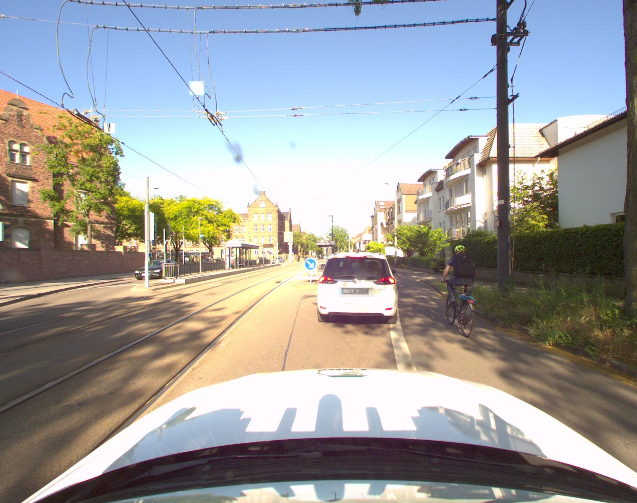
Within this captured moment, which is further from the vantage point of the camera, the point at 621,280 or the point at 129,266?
the point at 129,266

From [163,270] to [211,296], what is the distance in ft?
25.1

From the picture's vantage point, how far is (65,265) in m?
23.5

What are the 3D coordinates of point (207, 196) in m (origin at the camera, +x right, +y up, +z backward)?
(-20.81, 10.32, -58.63)

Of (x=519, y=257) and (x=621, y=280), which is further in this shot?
(x=519, y=257)

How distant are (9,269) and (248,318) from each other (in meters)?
20.1

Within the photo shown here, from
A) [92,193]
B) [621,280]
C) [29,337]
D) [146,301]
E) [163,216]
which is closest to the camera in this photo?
[621,280]

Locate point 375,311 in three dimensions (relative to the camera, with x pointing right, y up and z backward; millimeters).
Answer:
(1199, -1244, -6206)

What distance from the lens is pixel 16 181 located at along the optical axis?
107ft

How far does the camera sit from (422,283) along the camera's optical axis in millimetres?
16070

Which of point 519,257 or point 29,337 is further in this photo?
point 519,257

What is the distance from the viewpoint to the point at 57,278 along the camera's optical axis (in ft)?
74.2

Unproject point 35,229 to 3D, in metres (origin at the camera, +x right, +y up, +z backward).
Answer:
(-29.47, 2.22, -33.66)

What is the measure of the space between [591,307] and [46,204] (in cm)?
4520

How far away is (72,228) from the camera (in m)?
33.9

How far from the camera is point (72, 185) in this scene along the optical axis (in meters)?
32.6

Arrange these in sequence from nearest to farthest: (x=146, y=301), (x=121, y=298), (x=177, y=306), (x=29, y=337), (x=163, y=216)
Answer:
(x=29, y=337) < (x=177, y=306) < (x=146, y=301) < (x=121, y=298) < (x=163, y=216)

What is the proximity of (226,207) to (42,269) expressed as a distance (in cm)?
3883

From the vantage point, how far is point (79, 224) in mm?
32835

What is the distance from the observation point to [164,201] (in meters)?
56.7

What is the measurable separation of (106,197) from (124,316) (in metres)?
32.0

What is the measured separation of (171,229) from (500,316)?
55964 millimetres

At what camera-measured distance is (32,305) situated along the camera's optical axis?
36.5 ft
